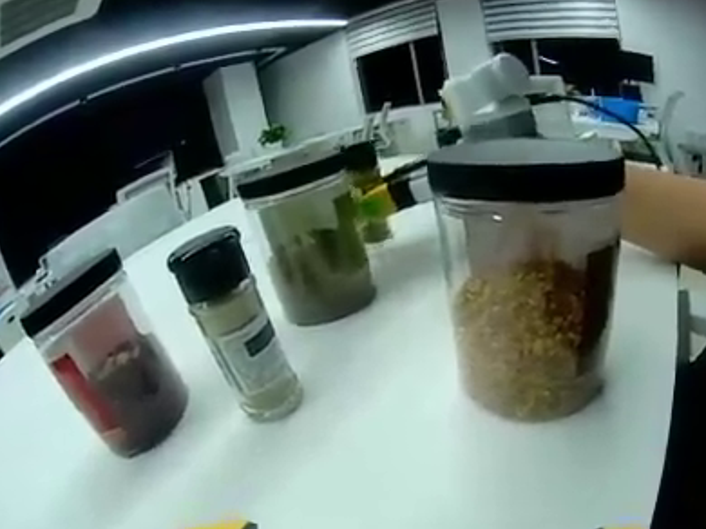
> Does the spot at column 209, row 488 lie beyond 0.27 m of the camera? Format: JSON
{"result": false}
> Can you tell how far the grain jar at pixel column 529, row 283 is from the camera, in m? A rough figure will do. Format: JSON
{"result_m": 0.13}
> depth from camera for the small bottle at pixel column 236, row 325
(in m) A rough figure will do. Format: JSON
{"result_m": 0.18}
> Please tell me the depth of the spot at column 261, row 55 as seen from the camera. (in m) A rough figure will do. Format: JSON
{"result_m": 5.55}
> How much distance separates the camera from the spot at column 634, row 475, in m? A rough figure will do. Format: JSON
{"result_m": 0.11}
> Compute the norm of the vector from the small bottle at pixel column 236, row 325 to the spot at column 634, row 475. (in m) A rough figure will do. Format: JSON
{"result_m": 0.20}
